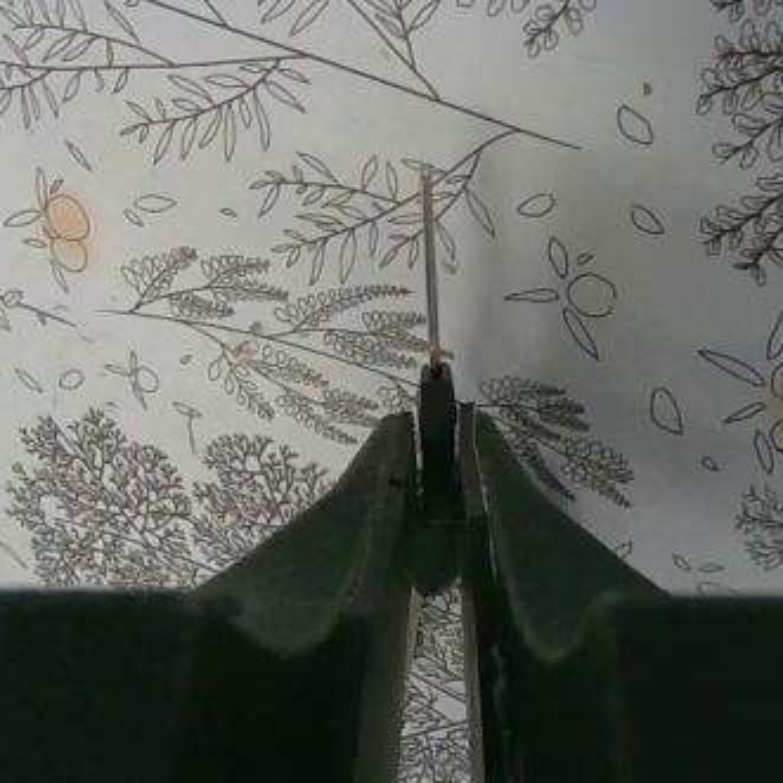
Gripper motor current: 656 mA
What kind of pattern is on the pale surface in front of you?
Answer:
It has dark line drawings of branches, leaves and small petals, with a few orange spots.
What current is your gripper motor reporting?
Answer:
My gripper motor is reporting a current of 656 mA.
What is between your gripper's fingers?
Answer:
A black-ended object with a thin metal shaft
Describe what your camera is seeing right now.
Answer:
My dark gripper is holding a thin object with a black end and a slim metal shaft above a pale surface printed with plants.
